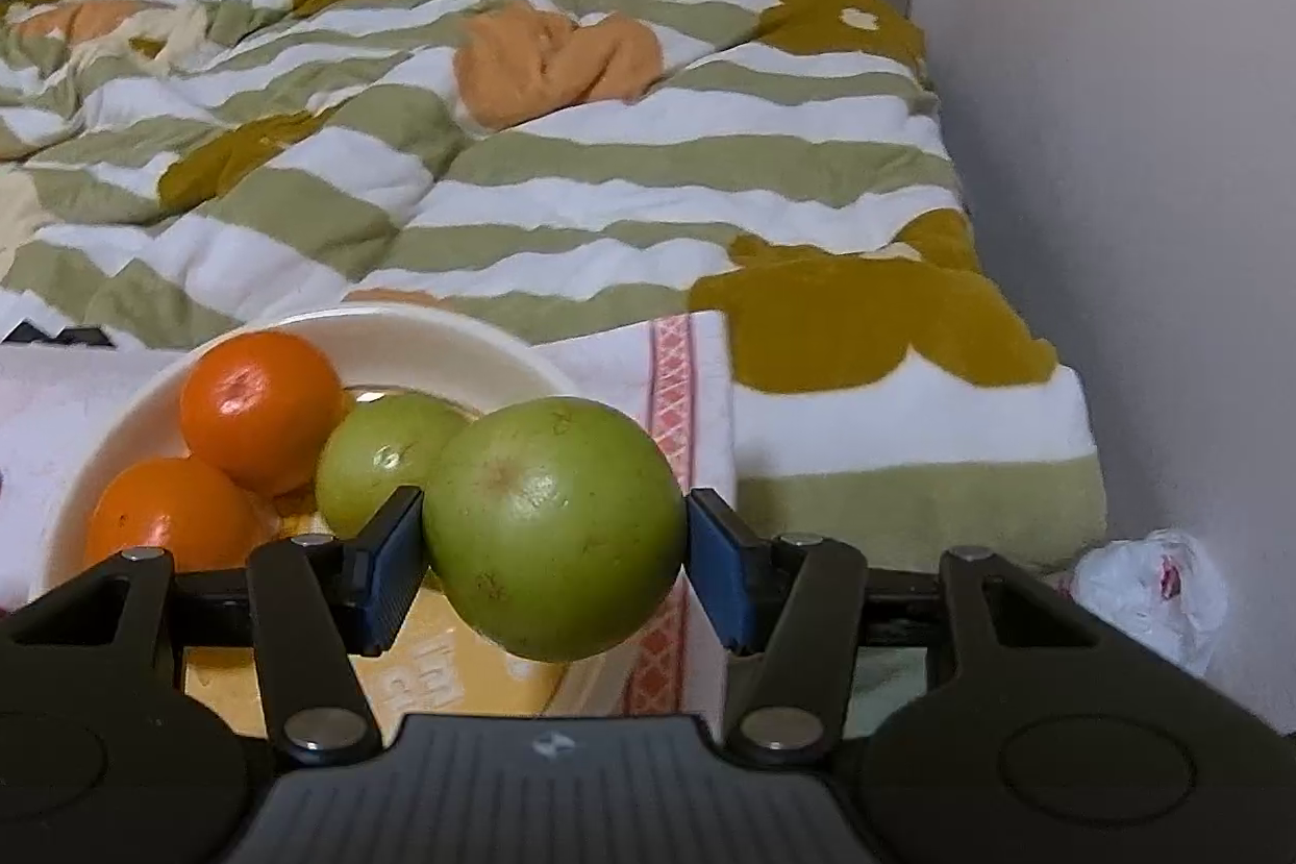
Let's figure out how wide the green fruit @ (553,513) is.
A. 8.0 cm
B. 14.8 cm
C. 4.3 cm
C
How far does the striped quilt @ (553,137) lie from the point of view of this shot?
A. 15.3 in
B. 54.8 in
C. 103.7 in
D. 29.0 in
D
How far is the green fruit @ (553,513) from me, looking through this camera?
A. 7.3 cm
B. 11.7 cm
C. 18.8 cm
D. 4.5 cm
B
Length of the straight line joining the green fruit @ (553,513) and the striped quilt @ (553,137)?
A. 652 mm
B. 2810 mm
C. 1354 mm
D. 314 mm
A
